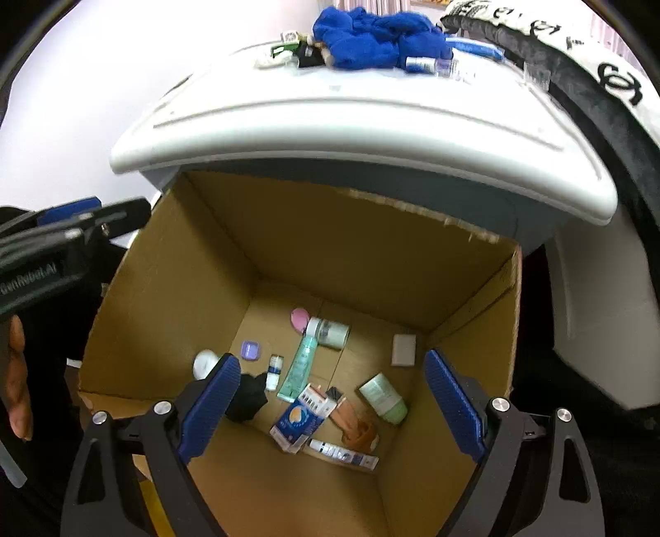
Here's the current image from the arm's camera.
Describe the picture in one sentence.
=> A gripper with blue pads reaches over an open cardboard box holding small toiletry-like items, with a white plastic lid or surface behind it that has a blue cloth on top.
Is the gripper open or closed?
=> The gripper is open.
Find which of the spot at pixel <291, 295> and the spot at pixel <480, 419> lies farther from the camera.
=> the spot at pixel <291, 295>
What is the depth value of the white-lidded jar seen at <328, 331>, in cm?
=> 41.3cm
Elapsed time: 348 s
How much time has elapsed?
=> 348 seconds
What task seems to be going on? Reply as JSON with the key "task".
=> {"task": "moving small items into or out of a cardboard box"}
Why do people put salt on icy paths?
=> Salt lowers the freezing point of water, which helps the ice melt.
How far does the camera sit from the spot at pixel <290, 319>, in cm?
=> 45.4cm
